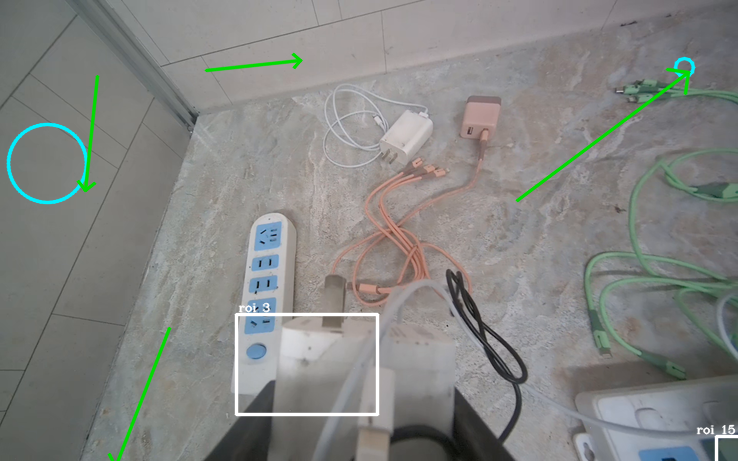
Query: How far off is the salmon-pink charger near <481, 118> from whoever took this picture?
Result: approx. 32.7 cm
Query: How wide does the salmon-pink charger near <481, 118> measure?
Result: approx. 4.1 cm
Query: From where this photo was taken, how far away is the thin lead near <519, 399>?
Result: approx. 22.4 cm
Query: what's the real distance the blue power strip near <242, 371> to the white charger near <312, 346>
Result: approx. 23.0 cm
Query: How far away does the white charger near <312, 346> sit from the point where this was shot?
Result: approx. 7.2 cm
